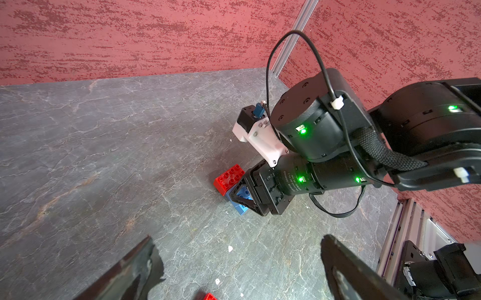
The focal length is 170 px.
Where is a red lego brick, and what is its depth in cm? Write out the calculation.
Location: (229, 178)
Endpoints: (217, 189), (240, 167)
Size in the image = √((240 - 217)² + (189 - 167)²) = 32 px
Actual size ≈ 6.3 cm
Depth = focal length × actual size / size in the image = 170 × 6.3 / 32 = 33.5 cm
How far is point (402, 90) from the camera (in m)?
0.170
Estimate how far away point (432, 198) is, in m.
0.567
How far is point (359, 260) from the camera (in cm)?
7.3
